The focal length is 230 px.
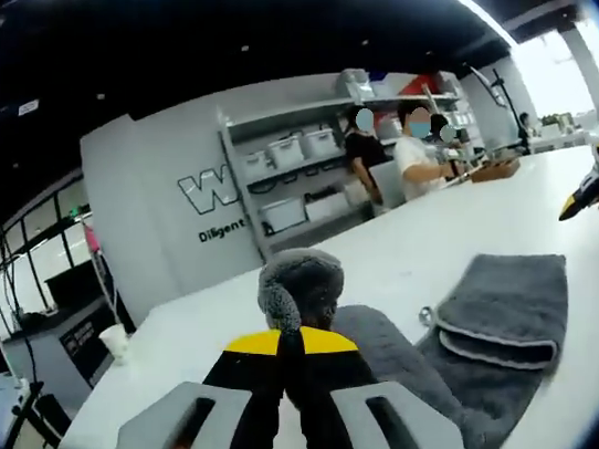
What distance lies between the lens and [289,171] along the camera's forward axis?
2.76 metres

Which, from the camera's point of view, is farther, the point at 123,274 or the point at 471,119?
the point at 471,119

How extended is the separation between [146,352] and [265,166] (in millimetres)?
2032

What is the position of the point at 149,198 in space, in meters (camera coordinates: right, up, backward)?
(-1.643, 0.289, -2.189)

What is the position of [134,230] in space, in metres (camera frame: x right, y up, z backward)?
(-1.775, -0.065, -2.070)

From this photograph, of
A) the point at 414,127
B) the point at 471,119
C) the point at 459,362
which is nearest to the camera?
the point at 459,362

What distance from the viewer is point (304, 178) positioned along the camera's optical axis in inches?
111.20

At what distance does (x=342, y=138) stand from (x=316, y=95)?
0.72 meters

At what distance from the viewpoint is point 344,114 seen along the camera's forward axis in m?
2.86

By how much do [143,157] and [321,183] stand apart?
218.5 centimetres

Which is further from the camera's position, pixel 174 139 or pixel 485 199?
pixel 174 139

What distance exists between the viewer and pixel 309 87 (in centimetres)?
287.2

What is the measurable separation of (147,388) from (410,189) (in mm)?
1557

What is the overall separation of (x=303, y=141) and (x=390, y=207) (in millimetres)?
1115

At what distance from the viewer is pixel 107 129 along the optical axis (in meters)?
1.92

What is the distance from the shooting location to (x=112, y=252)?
191.4cm

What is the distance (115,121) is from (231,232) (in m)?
2.06

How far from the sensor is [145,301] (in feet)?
6.69

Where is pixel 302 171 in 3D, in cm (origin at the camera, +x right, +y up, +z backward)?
(3.6, 64.1, -282.0)

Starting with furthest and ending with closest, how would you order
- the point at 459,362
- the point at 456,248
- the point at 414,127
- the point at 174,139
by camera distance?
the point at 174,139 → the point at 414,127 → the point at 456,248 → the point at 459,362

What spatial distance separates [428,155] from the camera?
1351mm

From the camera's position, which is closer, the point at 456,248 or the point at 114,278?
the point at 456,248

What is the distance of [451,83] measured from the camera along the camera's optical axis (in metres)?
3.42
